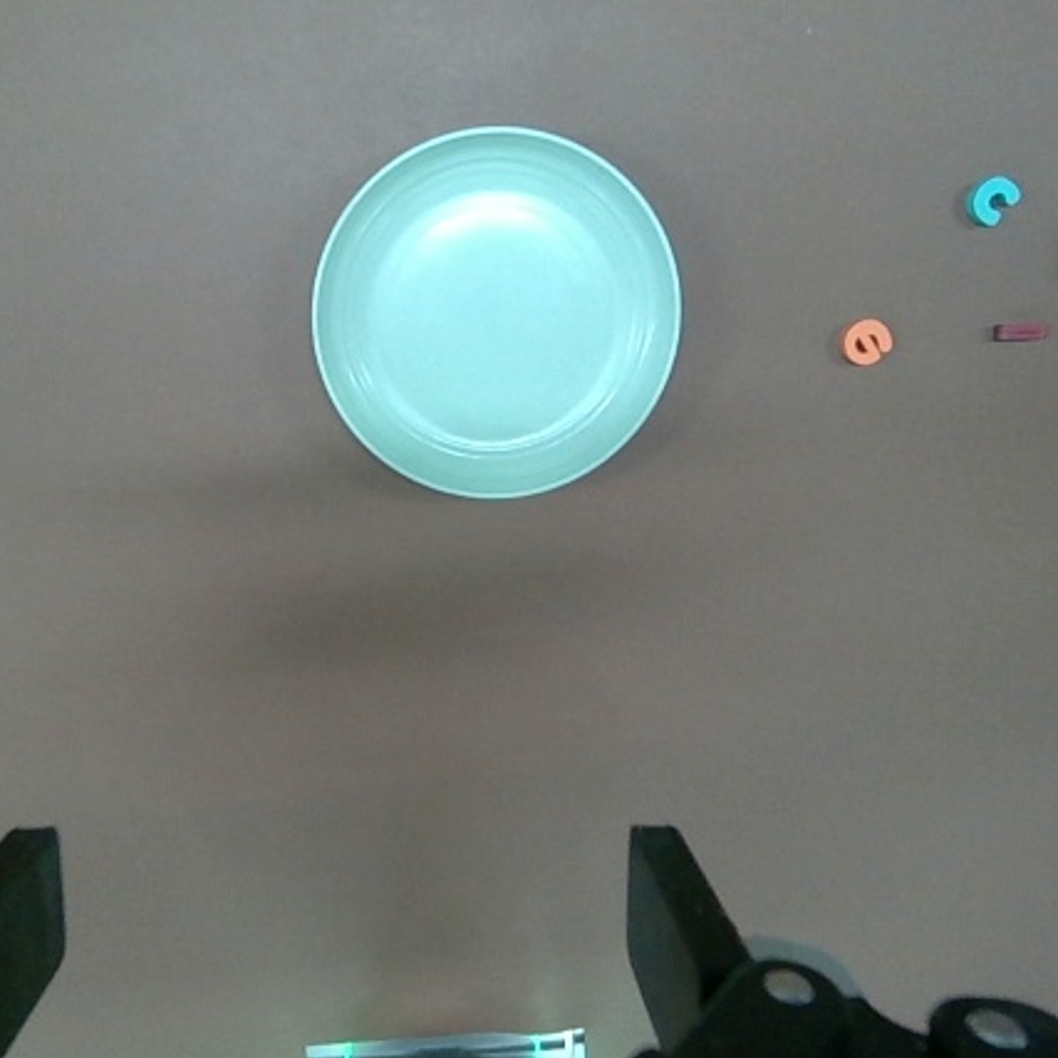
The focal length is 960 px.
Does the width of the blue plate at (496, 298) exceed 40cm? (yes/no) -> no
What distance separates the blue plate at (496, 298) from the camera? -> 52.9cm from the camera.
